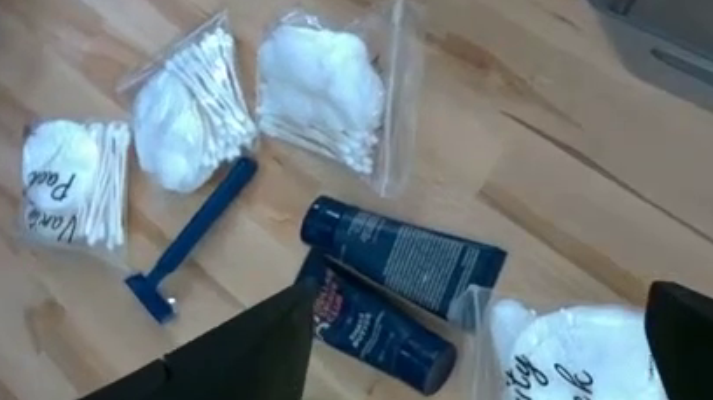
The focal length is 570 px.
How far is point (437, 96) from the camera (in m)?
0.309
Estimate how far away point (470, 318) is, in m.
0.285
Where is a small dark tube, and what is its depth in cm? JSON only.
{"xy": [362, 325], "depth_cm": 29.3}
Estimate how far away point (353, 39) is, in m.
0.277
